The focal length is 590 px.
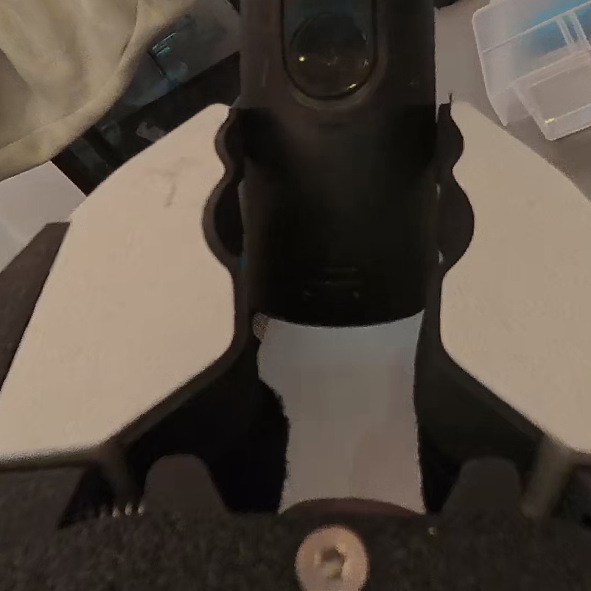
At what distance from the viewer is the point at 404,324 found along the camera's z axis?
0.321 m

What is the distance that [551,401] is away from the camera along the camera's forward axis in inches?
2.72

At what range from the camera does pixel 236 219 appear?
107mm

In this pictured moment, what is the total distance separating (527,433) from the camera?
0.221 ft

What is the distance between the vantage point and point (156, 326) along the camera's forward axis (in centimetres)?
7.9

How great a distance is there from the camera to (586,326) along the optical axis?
0.076 meters

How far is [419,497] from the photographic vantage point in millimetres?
249

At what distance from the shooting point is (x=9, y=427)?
0.233ft
